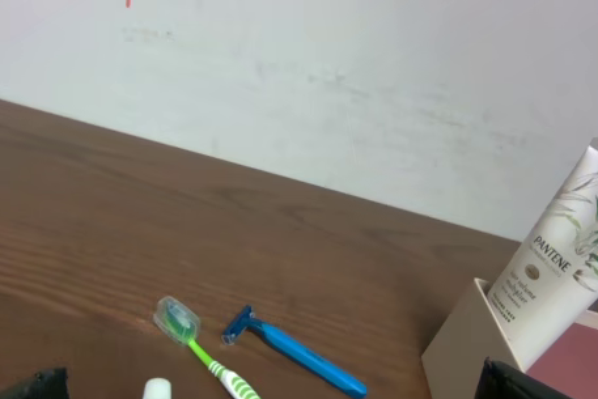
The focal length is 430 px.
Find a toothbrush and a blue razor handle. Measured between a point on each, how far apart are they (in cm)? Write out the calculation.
Toothbrush: pixel (175, 319), depth ≈ 31.5 cm
Blue razor handle: pixel (292, 348), depth ≈ 32.4 cm
Offset across the image ≈ 9.0 cm
Depth offset = 32.4 - 31.5 = 0.9 cm
Total distance = √(offset across the image² + depth offset²) = √(9.0² + 0.9²) = 9.0 cm
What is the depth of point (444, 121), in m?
0.569
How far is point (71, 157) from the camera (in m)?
0.503
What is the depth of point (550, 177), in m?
0.603
